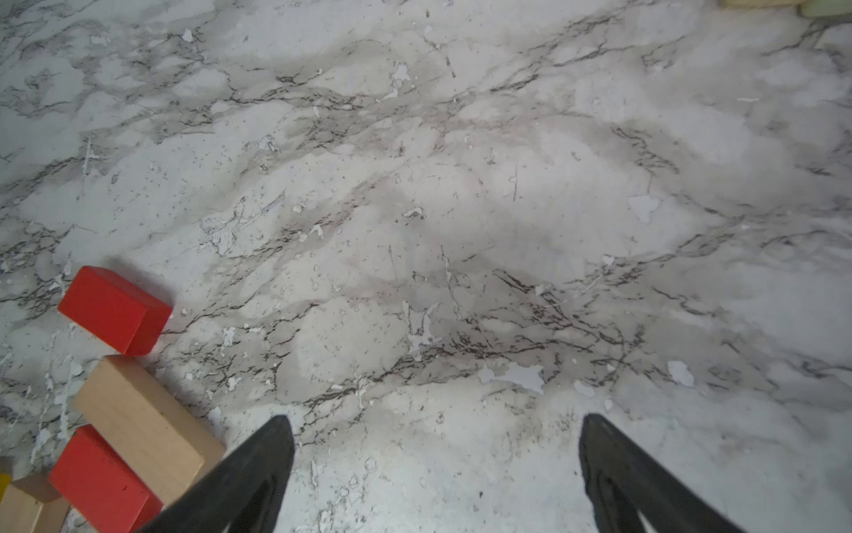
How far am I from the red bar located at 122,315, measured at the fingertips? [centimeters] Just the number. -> 20.1
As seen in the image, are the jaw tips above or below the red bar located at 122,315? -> below
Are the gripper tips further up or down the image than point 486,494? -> up
